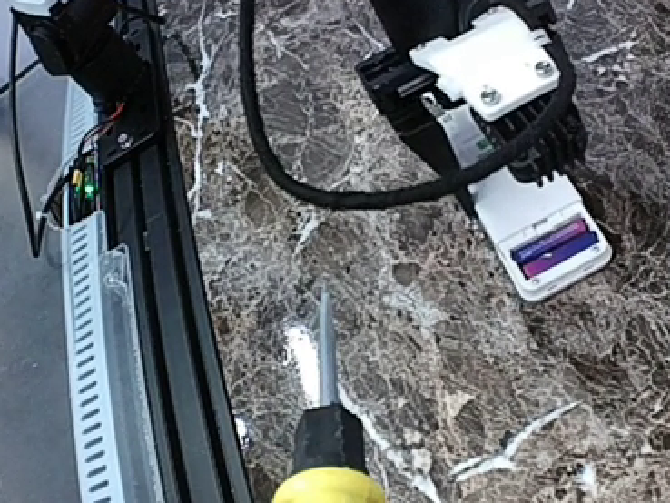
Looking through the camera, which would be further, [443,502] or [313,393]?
[313,393]

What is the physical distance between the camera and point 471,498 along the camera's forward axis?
28.4cm

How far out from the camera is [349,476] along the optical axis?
0.313ft

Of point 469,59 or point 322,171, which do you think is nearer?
point 469,59

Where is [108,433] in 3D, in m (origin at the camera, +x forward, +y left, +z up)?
(0.390, 0.152, -0.124)

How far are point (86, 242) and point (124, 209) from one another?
0.043 metres

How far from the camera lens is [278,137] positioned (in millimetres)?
461

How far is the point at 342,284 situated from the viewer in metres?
0.375

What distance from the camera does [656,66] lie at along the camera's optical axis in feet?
1.160

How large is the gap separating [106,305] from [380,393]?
23.2 centimetres

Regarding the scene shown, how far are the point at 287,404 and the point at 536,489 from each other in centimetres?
14.8

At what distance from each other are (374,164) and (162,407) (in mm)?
213

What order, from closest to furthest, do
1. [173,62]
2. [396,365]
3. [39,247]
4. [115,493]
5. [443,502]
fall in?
[443,502] → [396,365] → [115,493] → [39,247] → [173,62]

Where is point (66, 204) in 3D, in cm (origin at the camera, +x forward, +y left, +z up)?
(53.8, 24.8, 4.2)

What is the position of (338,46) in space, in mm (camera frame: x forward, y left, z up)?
(486, -3, 166)

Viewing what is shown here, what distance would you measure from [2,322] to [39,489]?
0.172 meters

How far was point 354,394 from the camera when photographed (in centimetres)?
33.7

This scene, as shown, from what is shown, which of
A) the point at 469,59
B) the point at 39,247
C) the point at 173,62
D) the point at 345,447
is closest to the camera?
the point at 345,447

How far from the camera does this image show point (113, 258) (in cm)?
46.9

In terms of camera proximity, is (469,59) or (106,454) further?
(106,454)

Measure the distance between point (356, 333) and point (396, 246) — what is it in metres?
0.058

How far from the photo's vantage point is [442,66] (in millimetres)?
259

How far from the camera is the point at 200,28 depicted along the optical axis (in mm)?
592
